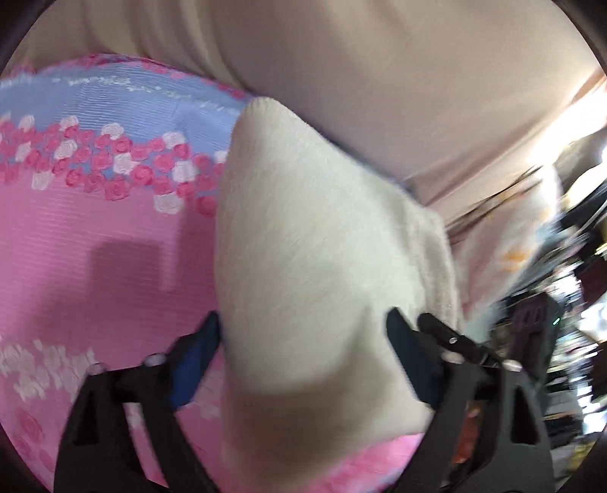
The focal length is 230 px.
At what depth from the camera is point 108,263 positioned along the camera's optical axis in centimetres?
16.7

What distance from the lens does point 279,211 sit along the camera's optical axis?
12.8 cm

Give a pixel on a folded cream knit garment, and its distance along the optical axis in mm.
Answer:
[315,266], 120 mm

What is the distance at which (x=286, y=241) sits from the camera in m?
0.12

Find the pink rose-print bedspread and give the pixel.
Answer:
(95, 247)

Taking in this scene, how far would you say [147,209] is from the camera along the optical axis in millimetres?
212

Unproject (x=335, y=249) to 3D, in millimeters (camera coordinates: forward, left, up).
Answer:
(129, -18, 0)

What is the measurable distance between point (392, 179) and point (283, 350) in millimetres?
603

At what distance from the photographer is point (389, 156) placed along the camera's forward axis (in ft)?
1.65

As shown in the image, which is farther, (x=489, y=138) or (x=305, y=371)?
(x=489, y=138)

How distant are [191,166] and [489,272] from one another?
870 mm

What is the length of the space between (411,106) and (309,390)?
47.8 cm

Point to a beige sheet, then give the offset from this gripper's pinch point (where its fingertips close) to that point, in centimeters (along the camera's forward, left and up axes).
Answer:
(379,76), offset (17.7, -13.3, 33.5)

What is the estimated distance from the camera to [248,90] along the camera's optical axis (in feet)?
1.34

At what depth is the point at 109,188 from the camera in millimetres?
187

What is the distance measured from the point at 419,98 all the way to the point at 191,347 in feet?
1.61

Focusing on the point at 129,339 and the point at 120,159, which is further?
the point at 120,159

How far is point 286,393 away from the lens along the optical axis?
0.10 metres

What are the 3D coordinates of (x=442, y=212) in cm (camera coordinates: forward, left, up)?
(63.3, -43.6, 11.6)

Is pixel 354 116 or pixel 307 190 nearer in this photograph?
pixel 307 190
